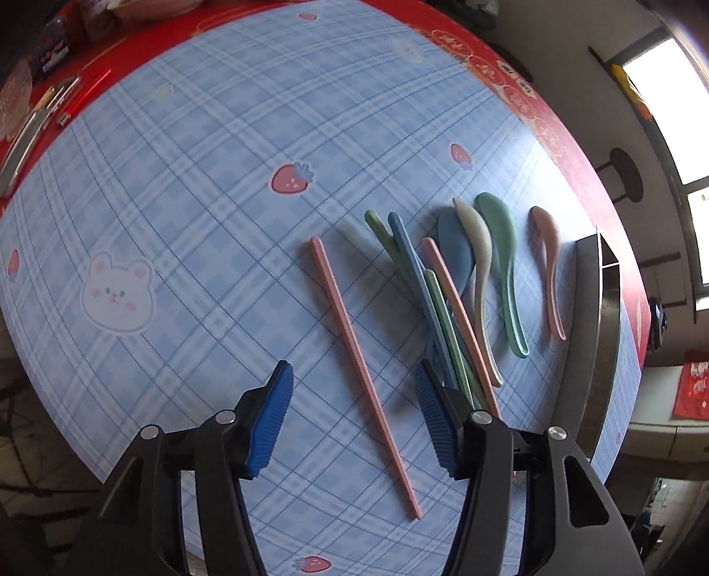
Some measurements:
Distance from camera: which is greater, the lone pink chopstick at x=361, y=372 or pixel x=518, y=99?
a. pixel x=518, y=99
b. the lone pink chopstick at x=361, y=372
a
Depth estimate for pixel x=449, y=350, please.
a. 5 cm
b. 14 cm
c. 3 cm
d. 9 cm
b
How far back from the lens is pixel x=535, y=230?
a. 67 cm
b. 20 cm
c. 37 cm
b
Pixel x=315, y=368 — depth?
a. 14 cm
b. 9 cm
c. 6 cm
a
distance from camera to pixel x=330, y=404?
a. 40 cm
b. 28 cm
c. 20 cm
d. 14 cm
d
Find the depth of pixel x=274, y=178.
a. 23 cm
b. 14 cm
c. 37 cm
b
